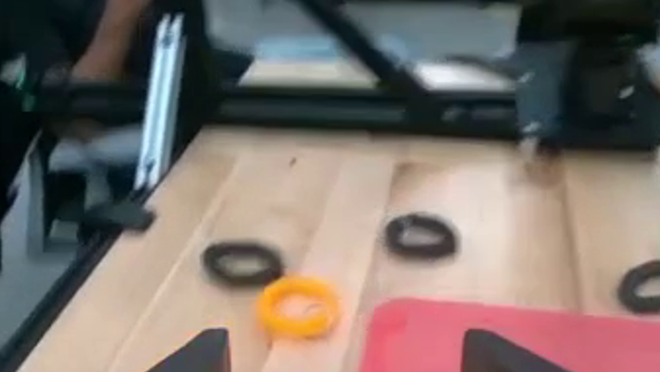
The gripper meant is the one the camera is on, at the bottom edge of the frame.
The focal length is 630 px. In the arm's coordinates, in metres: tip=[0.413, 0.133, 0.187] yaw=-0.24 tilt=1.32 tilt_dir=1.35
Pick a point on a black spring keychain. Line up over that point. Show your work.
Black spring keychain: at (424, 226)
Going straight down, the gripper lands: below the image
Gap right in the image ≈ 0.075 m
Gap up in the image ≈ 0.313 m
Image right, in the arm's axes = (cos(yaw), sin(yaw)) = (cos(-0.24), sin(-0.24)) = (0.971, -0.238)
Image up, in the arm's axes = (-sin(yaw), cos(yaw)) = (0.238, 0.971)
Move = gap right · image right + gap up · image up = 0.075 · (0.971, -0.238) + 0.313 · (0.238, 0.971) = (0.147, 0.286) m
Goal = tip + move = (0.413, 0.133) + (0.147, 0.286) = (0.560, 0.419) m
Length of the move = √(0.147² + 0.286²) = 0.322 m
Lined up to begin with (within 0.02 m)? 0.322 ≥ 0.02, so no
